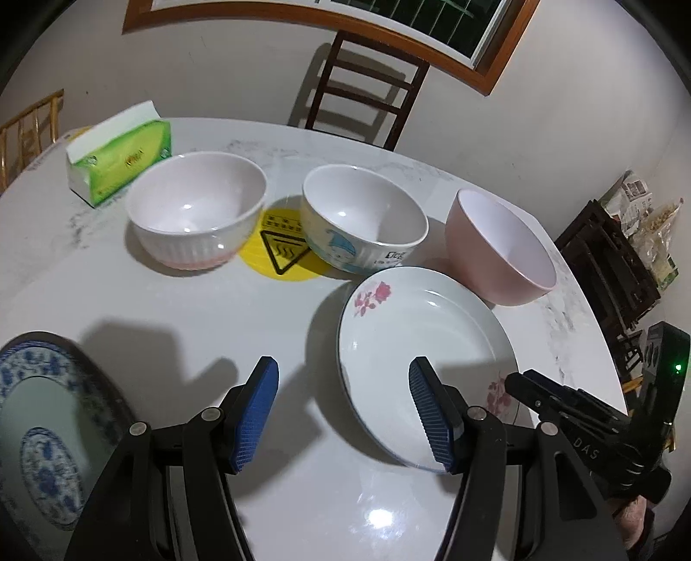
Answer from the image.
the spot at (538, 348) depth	11 inches
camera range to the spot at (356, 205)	11 inches
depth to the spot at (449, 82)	30 inches
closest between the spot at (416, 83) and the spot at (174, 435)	the spot at (174, 435)
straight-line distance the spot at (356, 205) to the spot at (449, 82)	39 inches
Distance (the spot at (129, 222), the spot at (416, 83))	38 inches
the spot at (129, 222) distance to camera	8 inches
